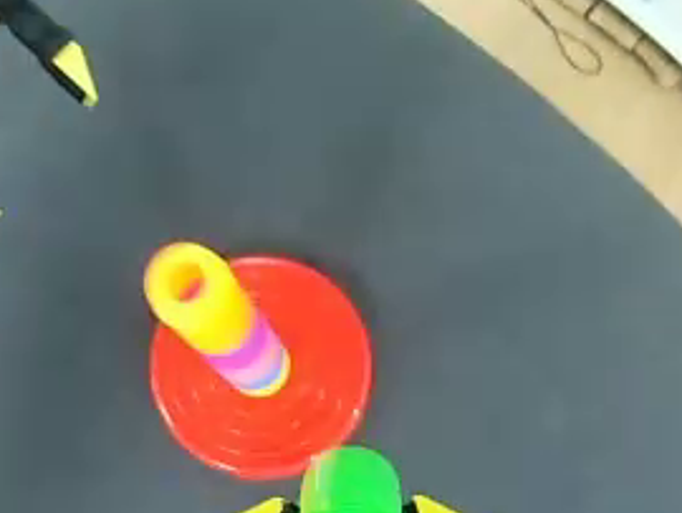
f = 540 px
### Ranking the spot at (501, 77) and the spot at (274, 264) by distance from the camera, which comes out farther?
spot at (501, 77)

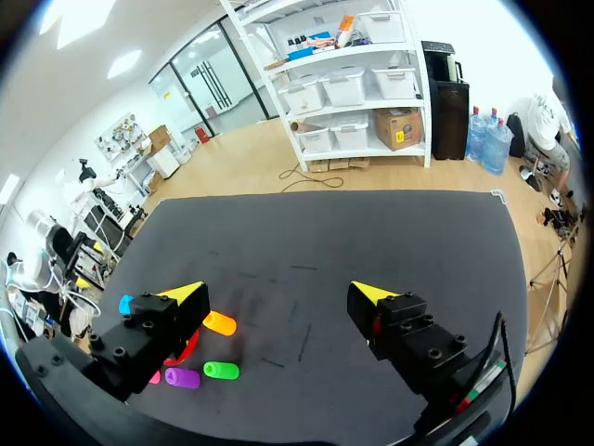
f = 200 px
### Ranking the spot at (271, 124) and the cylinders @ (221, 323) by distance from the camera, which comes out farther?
spot at (271, 124)

